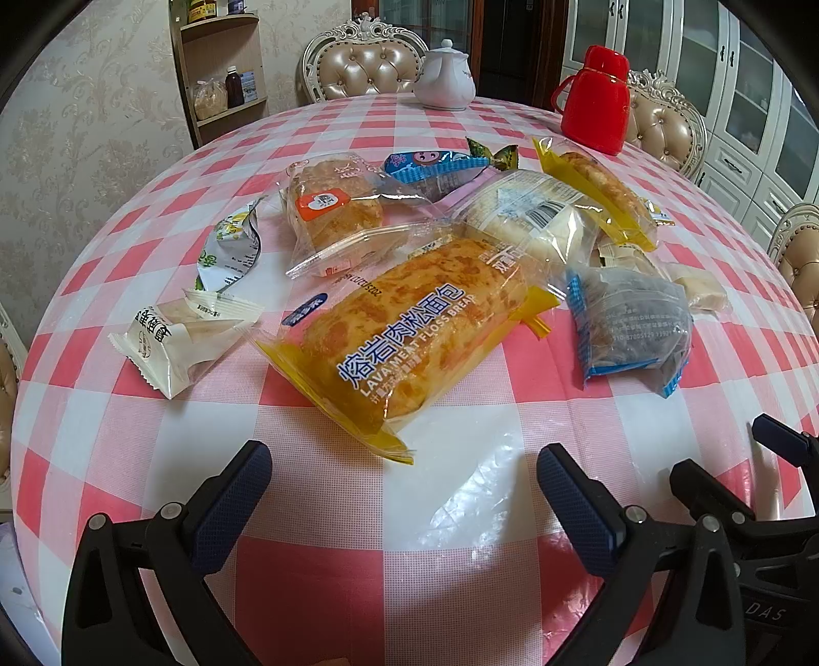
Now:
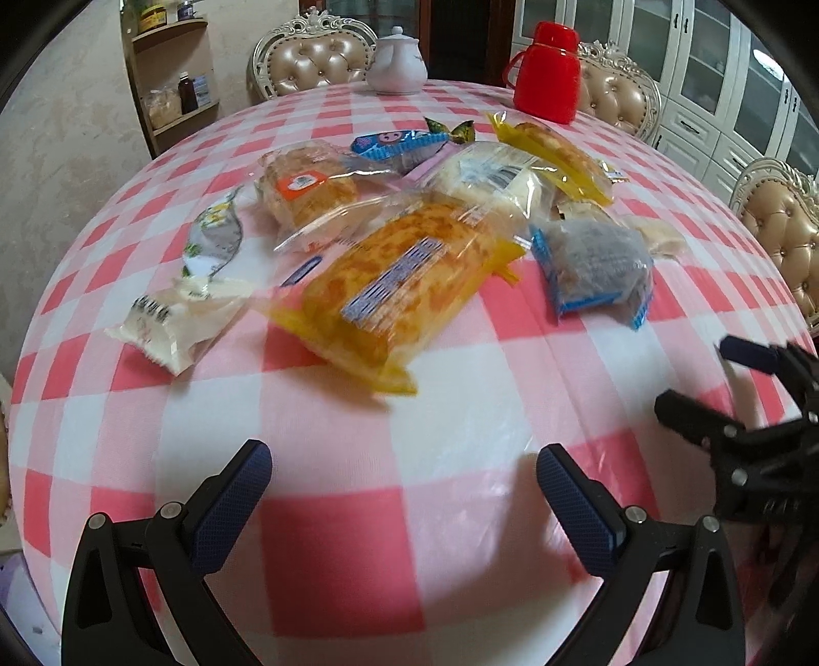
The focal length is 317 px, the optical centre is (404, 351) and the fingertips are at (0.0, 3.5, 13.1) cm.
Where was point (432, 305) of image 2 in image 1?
[443, 364]
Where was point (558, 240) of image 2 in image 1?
[595, 291]
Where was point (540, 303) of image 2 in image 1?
[567, 360]
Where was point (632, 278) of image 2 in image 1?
[671, 343]
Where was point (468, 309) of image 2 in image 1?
[488, 361]
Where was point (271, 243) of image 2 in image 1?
[288, 262]
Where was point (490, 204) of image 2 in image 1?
[525, 245]
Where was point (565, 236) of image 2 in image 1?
[604, 288]
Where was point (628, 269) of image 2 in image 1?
[667, 334]
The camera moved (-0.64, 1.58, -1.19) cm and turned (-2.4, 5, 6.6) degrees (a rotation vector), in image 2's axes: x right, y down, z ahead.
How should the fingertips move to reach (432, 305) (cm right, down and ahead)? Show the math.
In image 1: (443, 364)
Lens distortion: small
Without the rotation = (443, 364) rotated by (2.4, -5, -6.6) degrees = (416, 348)
Disparity in y = 348 - 305 = 43 px
Pixels from centre = 348 - 351 = -3 px
Depth = (focal length * move down - pixels from centre * move ahead) / disparity = (317 * 1.58 - (-3) * (-1.19)) / 43 = (500.86 - 3.57) / 43 = 497.29 / 43 = 11.6 cm
Right of the camera = (x - centre x) * depth / focal length = (432 - 404) * 11.6 / 317 = 1.0 cm
Down from the camera = (y - centre y) * depth / focal length = (305 - 351) * 11.6 / 317 = -1.7 cm
From the fingertips = (right, down, depth) - fingertips = (1.0, -1.7, 11.6) - (0.0, 3.5, 13.1) = (1.0, -5.2, -1.5) cm
Would closing now pinch that exact spot? no
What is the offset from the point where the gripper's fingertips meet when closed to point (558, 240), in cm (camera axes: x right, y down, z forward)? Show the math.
In image 1: (595, 291)
Lens distortion: too large to triangulate
Depth: about 15.7 cm
Right of the camera: about 8.8 cm
Down from the camera: about -6.3 cm
From the fingertips = (right, down, depth) - fingertips = (8.8, -6.3, 15.7) - (0.0, 3.5, 13.1) = (8.8, -9.8, 2.6) cm
Would closing now pinch that exact spot? no
